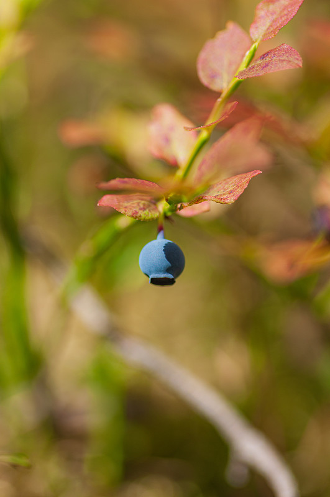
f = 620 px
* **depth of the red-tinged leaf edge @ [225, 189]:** 10 centimetres
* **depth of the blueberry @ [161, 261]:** 10 centimetres
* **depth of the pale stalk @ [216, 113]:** 10 centimetres
